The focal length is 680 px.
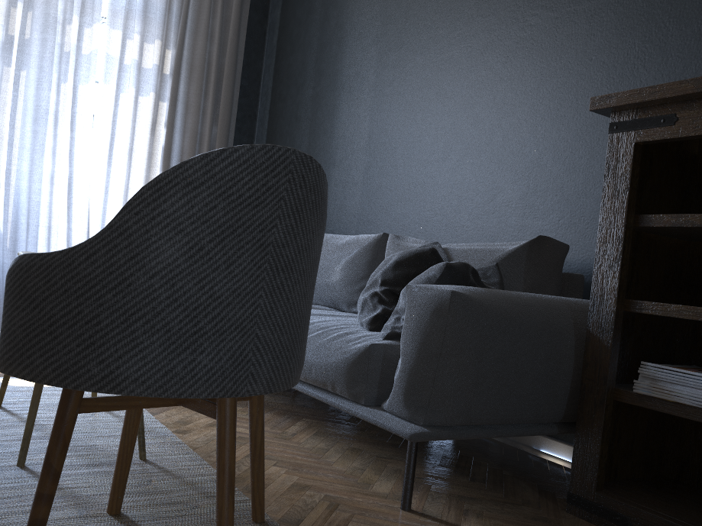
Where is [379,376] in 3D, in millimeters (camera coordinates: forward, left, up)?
(1946, -81, -327)

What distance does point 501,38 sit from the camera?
9.65 ft

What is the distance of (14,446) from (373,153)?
238 centimetres

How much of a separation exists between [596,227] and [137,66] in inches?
128

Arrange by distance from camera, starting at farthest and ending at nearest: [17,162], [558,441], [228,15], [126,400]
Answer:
[228,15], [17,162], [558,441], [126,400]

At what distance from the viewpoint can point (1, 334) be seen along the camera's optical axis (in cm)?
120

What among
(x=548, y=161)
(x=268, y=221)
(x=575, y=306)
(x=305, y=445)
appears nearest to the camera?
(x=268, y=221)

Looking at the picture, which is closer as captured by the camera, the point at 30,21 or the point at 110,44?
the point at 30,21

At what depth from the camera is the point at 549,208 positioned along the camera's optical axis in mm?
2614

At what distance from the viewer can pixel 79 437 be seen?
2.06 m

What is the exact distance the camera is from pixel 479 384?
1.77 meters

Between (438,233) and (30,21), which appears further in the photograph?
(30,21)

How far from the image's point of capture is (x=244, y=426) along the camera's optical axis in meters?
2.45

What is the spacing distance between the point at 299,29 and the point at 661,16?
2850mm

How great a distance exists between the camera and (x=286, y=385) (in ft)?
4.40

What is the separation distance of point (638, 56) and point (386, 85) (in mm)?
1555

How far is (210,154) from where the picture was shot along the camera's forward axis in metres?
1.13

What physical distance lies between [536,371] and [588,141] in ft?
3.41

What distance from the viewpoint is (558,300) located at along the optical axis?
203 cm

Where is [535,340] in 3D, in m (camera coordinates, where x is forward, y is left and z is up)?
(1.86, -0.51, -0.21)

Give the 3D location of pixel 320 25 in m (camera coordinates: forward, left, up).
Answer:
(4.39, 0.20, 1.53)

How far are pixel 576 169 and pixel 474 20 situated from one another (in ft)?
3.26

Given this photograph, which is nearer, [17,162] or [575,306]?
[575,306]
